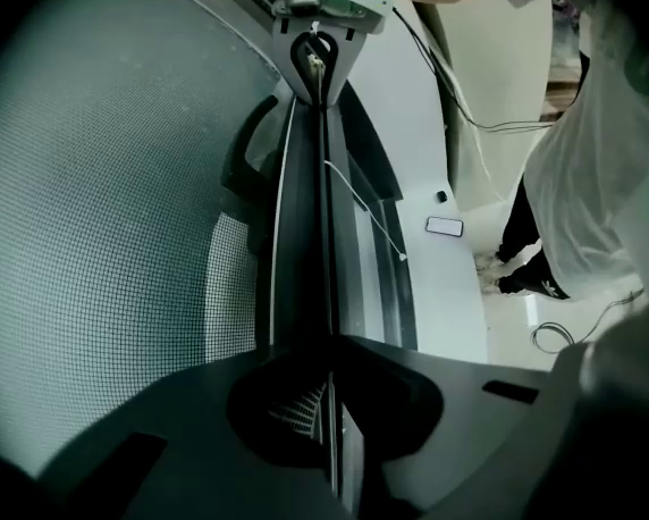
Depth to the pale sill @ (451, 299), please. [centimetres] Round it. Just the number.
61

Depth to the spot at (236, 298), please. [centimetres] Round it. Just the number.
14

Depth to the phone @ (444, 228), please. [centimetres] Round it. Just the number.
67

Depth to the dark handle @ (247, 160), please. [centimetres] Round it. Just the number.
14

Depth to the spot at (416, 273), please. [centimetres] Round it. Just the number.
71

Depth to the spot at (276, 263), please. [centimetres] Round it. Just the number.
11

